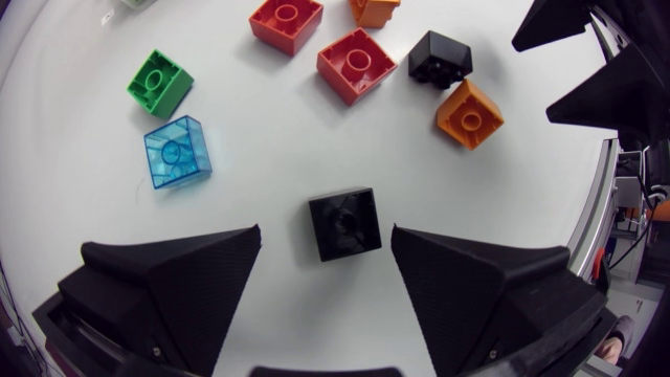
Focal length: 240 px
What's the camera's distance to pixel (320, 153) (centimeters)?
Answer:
13.5 centimeters.
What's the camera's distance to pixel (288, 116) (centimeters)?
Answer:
13.3 centimeters.
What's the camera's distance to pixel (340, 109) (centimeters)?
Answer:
13.6 centimeters.
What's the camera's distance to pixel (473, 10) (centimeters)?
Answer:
15.0 centimeters.
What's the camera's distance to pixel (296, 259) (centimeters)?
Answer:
13.2 centimeters.
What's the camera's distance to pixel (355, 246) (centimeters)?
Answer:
11.5 centimeters.
